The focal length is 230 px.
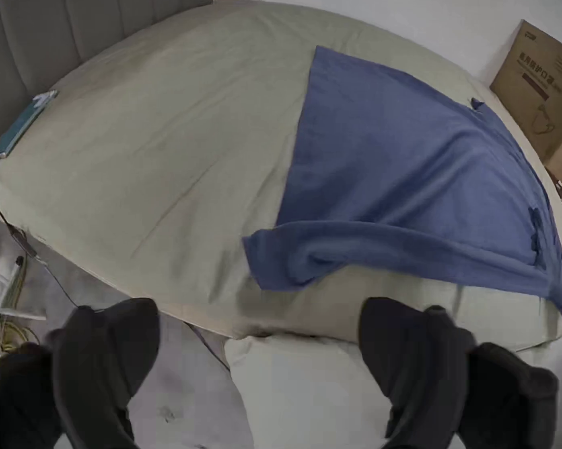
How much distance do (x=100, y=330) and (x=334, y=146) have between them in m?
0.246

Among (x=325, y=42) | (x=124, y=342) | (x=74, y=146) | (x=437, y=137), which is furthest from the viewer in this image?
(x=325, y=42)

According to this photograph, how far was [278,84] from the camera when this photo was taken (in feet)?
0.939

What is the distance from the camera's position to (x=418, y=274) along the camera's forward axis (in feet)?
0.556

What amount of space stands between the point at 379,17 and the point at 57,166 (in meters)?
1.227

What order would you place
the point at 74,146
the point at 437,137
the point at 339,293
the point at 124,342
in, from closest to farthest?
the point at 124,342 → the point at 339,293 → the point at 74,146 → the point at 437,137

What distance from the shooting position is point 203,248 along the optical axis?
0.163m

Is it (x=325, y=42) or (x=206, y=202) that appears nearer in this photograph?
(x=206, y=202)

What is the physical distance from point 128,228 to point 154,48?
0.424 m

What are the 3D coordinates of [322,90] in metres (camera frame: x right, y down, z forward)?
(0.065, -0.194, 0.293)

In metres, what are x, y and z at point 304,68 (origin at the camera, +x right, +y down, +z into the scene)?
(0.046, -0.263, 0.326)

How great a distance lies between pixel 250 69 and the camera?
301mm

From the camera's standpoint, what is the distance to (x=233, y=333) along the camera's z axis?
0.149 m

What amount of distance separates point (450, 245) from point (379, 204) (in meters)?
0.078

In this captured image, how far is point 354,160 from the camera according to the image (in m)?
0.229

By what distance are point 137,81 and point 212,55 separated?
0.145 metres

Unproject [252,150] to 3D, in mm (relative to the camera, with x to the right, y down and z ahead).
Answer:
(-28, -73, 216)

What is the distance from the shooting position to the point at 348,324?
15.5cm

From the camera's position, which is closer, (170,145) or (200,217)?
(200,217)

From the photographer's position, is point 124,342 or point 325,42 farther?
point 325,42

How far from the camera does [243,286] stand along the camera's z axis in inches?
6.14

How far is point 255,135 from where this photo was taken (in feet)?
0.741

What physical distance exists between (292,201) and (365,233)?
66mm
